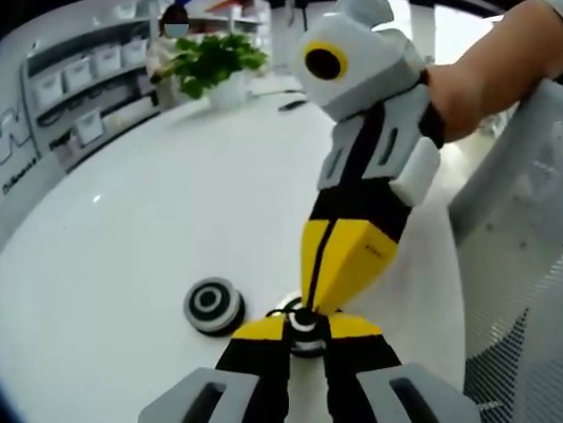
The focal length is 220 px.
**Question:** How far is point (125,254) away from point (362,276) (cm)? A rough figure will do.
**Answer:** Roughly 25 cm

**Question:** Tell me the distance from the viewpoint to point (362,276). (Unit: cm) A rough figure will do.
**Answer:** Roughly 10 cm

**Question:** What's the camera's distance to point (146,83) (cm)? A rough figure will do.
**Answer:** Roughly 206 cm

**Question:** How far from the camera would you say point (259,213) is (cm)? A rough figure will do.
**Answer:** Roughly 23 cm

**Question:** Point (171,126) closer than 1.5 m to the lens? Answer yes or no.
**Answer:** Yes

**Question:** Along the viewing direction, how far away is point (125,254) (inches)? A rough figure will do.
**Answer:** Roughly 8 in

